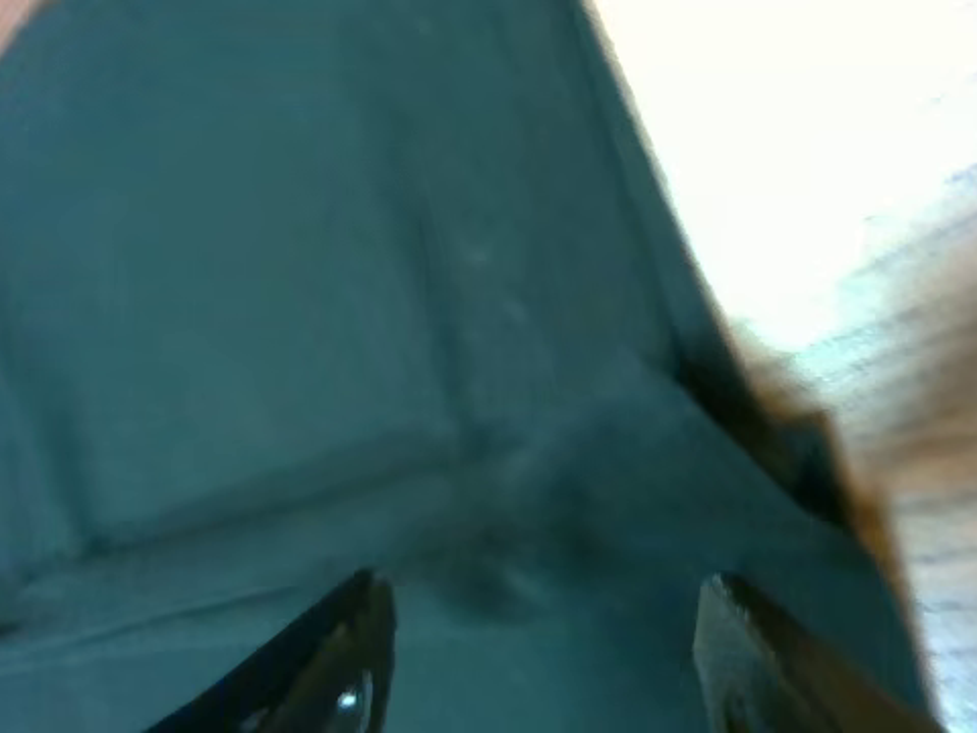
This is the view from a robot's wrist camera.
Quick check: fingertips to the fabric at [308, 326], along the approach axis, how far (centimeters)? Around 8.0 centimeters to go.
